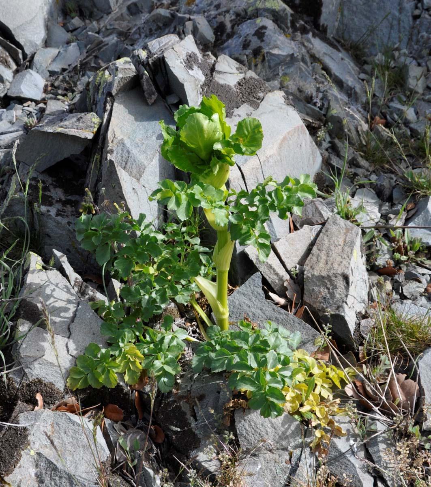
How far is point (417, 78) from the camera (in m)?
5.285
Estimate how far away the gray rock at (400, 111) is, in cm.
501.6
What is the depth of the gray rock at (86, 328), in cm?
300.2
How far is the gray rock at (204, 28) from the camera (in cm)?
495.7
